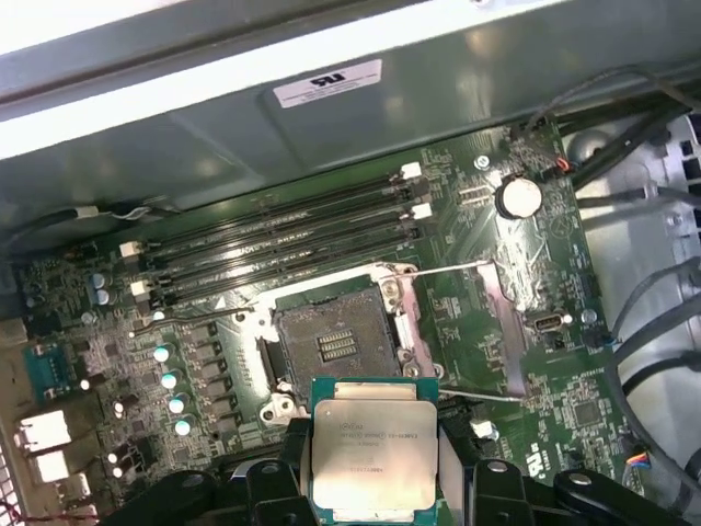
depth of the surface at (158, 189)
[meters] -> Depth: 0.189 m.
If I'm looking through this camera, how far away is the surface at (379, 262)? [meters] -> Close to 0.229 m.
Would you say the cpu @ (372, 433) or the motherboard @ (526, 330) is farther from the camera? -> That's the motherboard.
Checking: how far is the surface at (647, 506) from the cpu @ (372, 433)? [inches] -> I get 3.1 in.
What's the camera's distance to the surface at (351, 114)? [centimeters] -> Maybe 15.3 cm.
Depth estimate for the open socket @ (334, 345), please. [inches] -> About 9.2 in from the camera.
